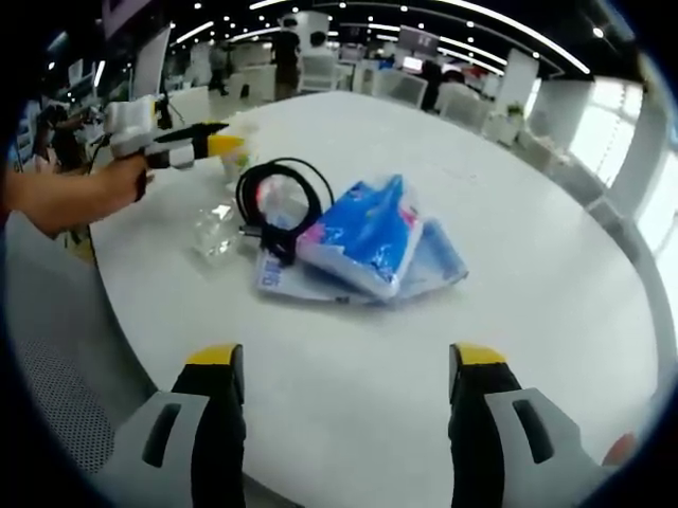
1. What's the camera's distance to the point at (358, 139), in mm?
476 mm.
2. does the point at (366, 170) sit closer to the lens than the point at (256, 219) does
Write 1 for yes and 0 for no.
0
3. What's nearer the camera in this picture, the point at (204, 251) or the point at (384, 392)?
The point at (384, 392).
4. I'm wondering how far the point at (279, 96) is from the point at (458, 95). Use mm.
2824 mm.
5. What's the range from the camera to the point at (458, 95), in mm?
1500 mm.
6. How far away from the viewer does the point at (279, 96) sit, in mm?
2991 mm.
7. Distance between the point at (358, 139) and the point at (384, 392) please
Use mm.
492 mm.
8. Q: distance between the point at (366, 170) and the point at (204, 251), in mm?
285 mm.
